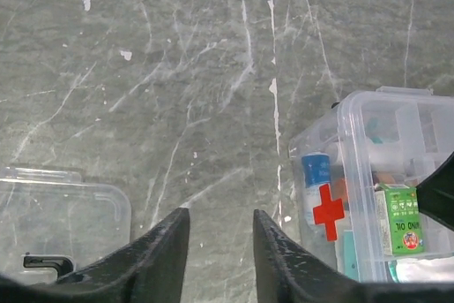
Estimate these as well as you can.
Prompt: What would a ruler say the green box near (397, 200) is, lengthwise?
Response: 6.0 cm, roughly.

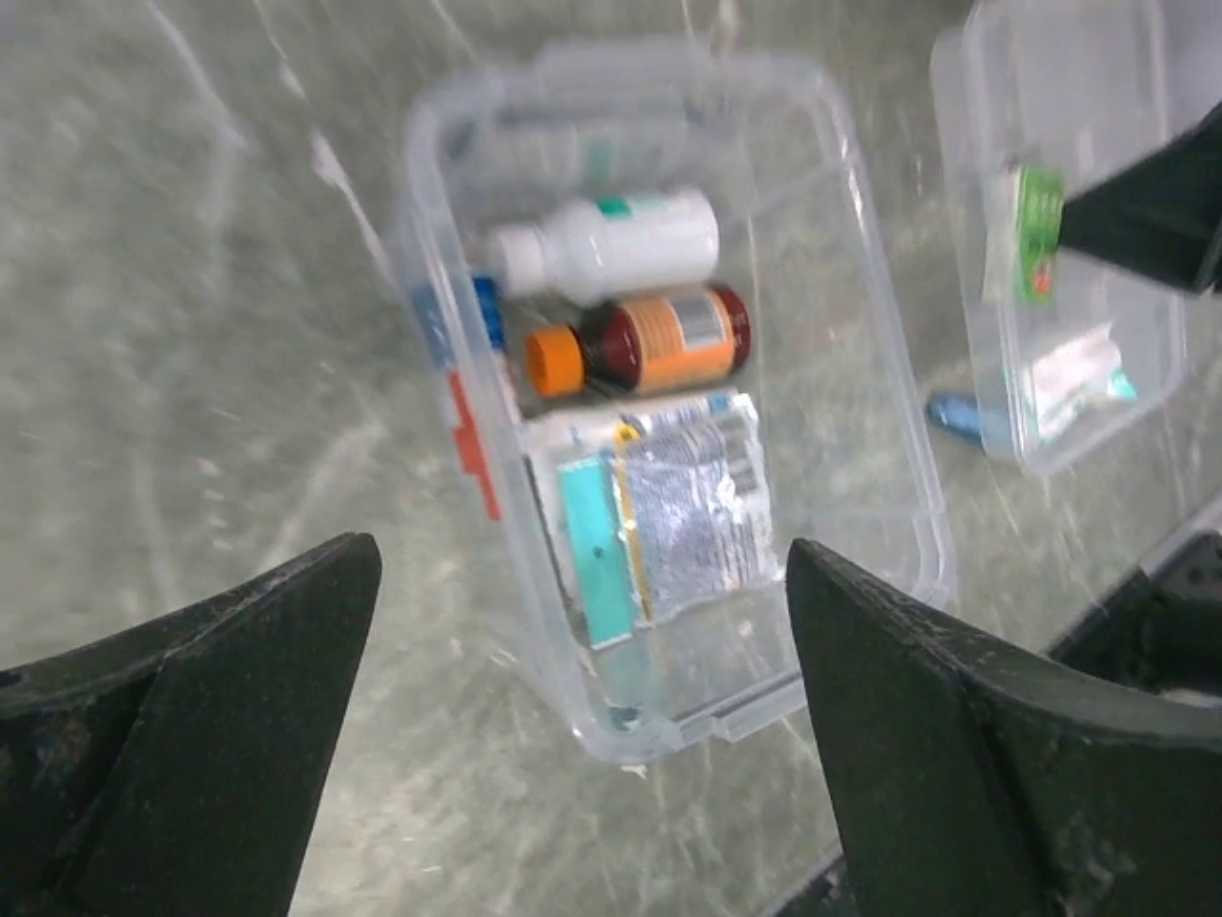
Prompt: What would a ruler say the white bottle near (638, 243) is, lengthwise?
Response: 10.4 cm, roughly.

